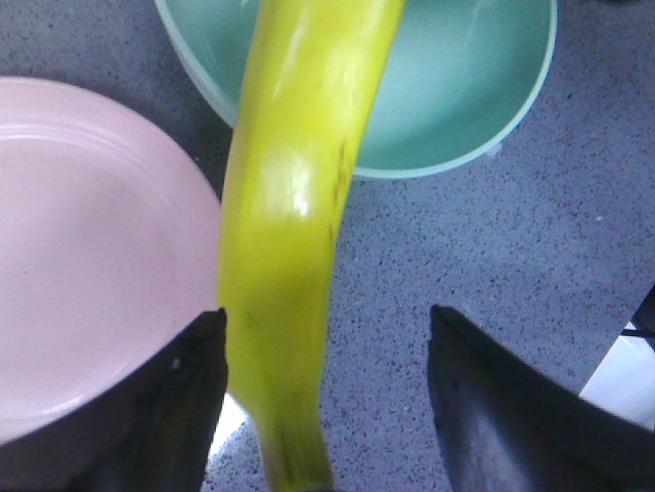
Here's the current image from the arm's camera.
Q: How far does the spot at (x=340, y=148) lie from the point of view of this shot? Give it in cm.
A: 14.1
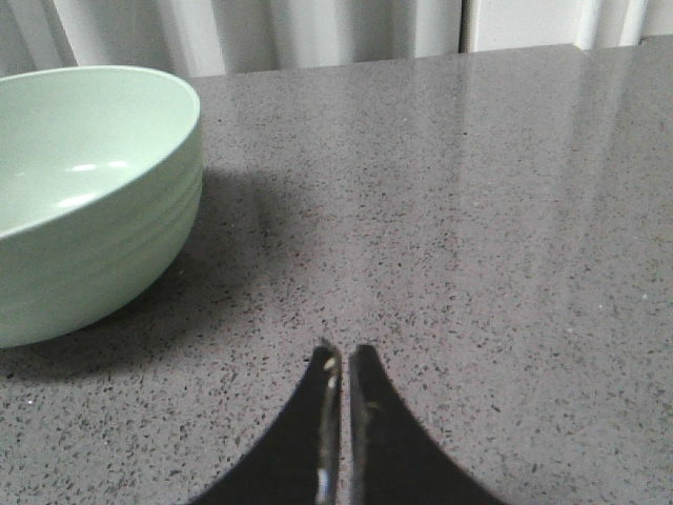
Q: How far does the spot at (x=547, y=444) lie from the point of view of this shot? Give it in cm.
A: 20.7
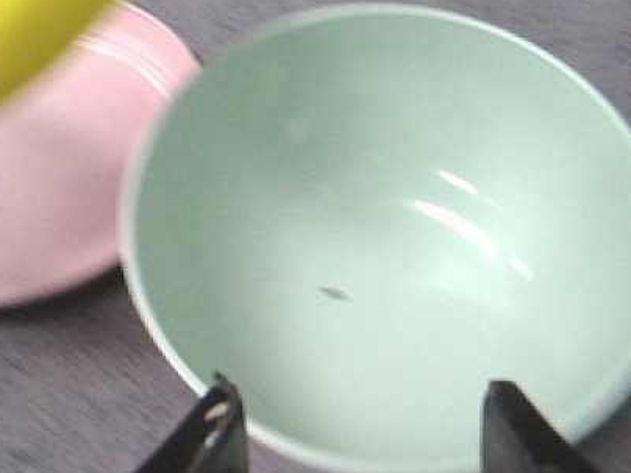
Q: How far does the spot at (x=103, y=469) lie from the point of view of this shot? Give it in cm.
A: 32.6
